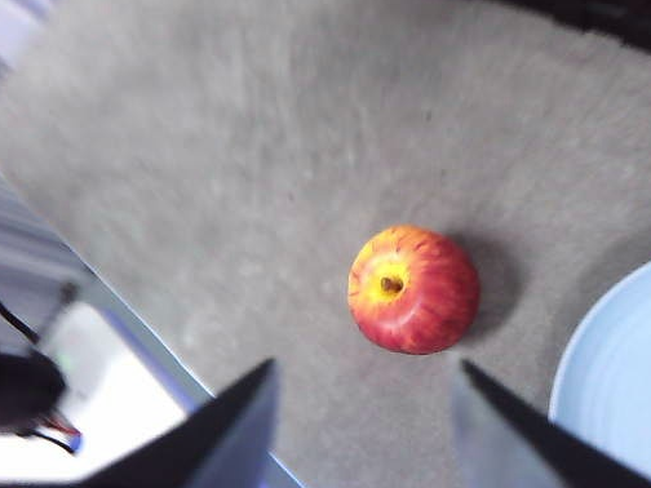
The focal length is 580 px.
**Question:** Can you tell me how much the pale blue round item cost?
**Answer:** I can't tell what it cost from what I see.

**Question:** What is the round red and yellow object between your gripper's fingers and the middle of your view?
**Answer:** It's an apple.

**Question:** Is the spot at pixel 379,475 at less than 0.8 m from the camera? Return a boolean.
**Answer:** true

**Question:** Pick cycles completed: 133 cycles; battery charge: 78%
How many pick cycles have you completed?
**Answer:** I have completed 133 pick cycles.

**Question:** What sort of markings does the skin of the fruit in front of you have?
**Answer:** Red and yellow streaks

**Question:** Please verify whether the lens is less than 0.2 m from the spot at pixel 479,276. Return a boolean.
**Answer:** false

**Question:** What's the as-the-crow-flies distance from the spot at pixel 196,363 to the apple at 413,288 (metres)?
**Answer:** around 0.214 m

